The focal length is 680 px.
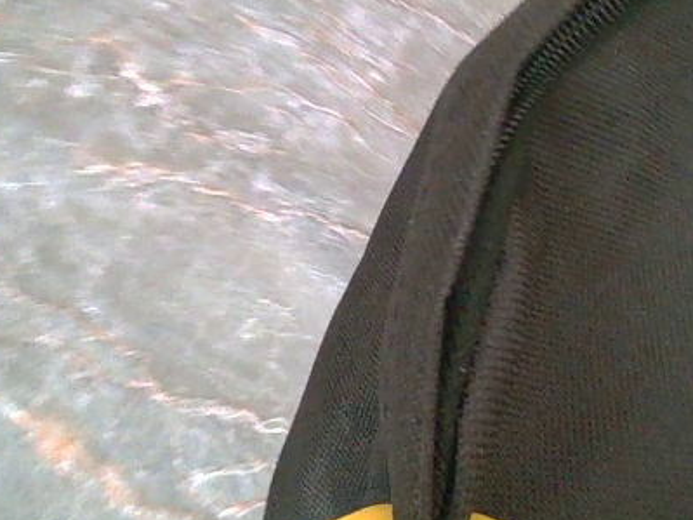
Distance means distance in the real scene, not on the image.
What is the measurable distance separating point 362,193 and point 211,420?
3.59 inches

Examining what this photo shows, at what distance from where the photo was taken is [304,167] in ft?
0.808

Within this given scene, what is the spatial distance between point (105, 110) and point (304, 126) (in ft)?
0.235

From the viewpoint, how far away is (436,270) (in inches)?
3.66

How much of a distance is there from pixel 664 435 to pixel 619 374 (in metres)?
0.018

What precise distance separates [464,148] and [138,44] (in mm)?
200

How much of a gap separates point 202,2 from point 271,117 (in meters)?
0.057

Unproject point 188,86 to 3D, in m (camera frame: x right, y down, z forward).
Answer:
(-0.057, -0.063, 0.259)

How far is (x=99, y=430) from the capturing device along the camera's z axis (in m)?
0.219

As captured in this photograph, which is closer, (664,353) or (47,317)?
(664,353)

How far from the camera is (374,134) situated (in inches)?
9.84

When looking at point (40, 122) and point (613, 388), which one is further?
point (40, 122)

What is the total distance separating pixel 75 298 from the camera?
234 mm

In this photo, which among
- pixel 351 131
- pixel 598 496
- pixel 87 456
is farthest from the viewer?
pixel 351 131

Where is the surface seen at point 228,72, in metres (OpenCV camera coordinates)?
(-0.043, -0.069, 0.260)

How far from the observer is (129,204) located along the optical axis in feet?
0.801

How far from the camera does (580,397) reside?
0.453 feet

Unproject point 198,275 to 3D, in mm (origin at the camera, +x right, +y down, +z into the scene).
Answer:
(-49, 5, 235)

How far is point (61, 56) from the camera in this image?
26.5 centimetres

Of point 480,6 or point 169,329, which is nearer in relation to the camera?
point 169,329

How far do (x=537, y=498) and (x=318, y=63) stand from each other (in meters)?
0.184

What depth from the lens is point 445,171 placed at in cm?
10.1

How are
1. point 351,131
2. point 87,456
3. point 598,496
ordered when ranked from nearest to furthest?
point 598,496, point 87,456, point 351,131
